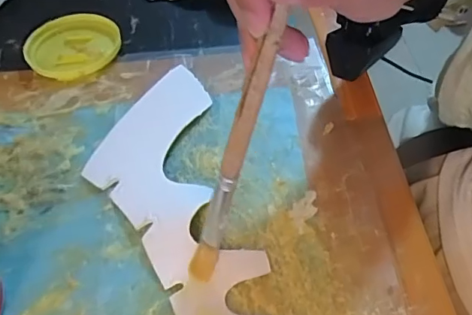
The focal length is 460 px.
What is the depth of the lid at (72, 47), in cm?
35.0
